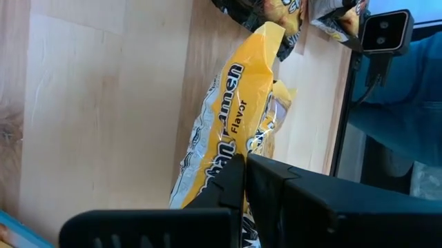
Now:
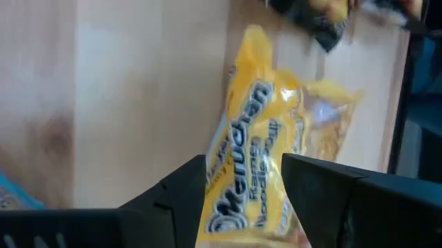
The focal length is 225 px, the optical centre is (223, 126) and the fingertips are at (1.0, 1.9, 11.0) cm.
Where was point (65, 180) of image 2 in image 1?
[13, 172]
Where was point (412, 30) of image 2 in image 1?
[352, 47]
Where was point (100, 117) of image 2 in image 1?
[54, 111]
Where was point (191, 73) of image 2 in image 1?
[152, 72]
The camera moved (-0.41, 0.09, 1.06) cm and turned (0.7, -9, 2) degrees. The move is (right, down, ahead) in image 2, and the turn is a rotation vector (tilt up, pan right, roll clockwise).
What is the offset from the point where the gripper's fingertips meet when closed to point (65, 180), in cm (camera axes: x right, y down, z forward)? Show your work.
In image 1: (13, 172)
Lens distortion: small
Without the rotation = (13, 172) rotated by (-0.7, 9, -2) degrees = (72, 175)
Parallax in x = 72 - 65 = 7 px, too small to triangulate
Depth: about 12.2 cm
Right of the camera: about -8.7 cm
Down from the camera: about 3.0 cm
Offset = (right, down, depth) - fingertips = (-8.7, 3.0, 12.2) - (1.0, 1.9, 11.0) = (-9.7, 1.1, 1.2) cm
If I closed now, would that point be between the fingertips? no
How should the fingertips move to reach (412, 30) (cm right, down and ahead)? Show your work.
In image 1: (352, 47)
Lens distortion: small, but the point shifts too little to triangulate reliably
Depth: about 21.5 cm
Right of the camera: about 18.4 cm
Down from the camera: about -9.3 cm
Offset = (right, down, depth) - fingertips = (18.4, -9.3, 21.5) - (1.0, 1.9, 11.0) = (17.4, -11.2, 10.5) cm
If I closed now, would that point be between the fingertips? no
